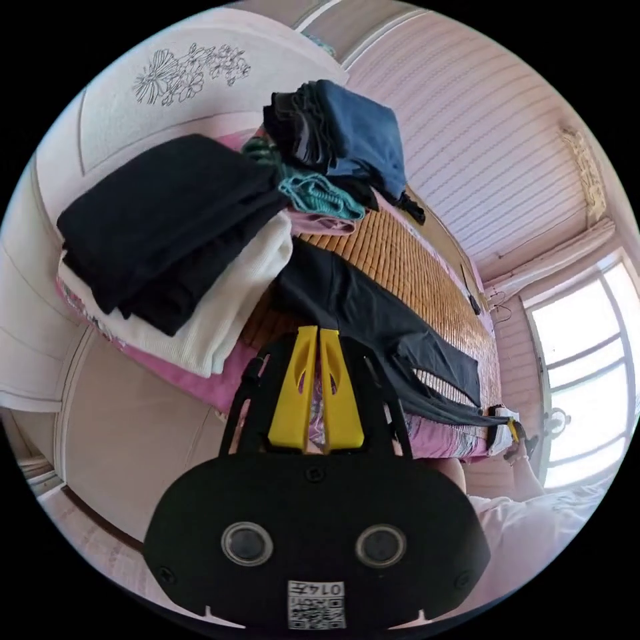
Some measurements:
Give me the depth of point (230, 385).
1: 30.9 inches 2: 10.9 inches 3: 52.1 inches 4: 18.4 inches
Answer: 2
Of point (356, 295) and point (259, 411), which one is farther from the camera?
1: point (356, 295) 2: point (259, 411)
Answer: 1
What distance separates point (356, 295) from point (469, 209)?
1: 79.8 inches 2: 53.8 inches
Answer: 1
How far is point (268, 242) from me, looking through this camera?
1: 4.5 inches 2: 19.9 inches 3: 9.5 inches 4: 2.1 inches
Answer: 3
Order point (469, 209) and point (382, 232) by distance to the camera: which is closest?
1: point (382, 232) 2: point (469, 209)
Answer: 1
